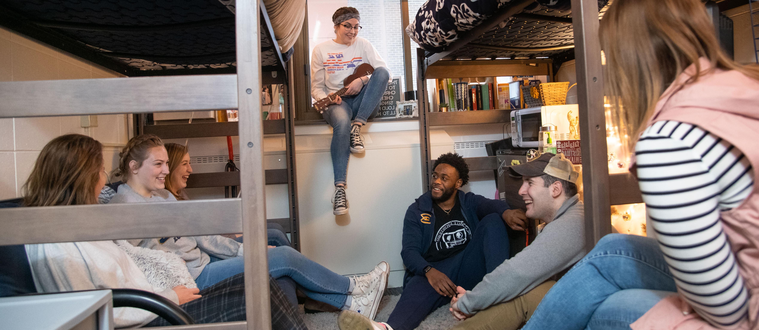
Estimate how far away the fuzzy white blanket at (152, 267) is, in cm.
141.1
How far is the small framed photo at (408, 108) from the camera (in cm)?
276.4
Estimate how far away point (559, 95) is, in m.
2.271
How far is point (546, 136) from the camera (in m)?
2.070
